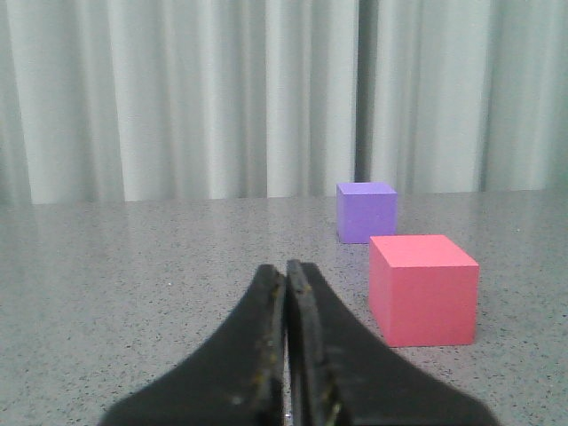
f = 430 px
Determine the distance from the pinkish-red block at (423, 287) to the purple block at (366, 212). Roughly is fine. -> ~204mm
Determine the distance from the spot at (74, 104) to the spot at (278, 307). Roughly is fine. -> ~703mm
Determine the distance from the spot at (56, 290) to the spot at (339, 364). Roughly is fine. -> ~404mm
Determine the distance from the spot at (235, 209) to the spot at (218, 31). Roughly is fine. -> ~268mm
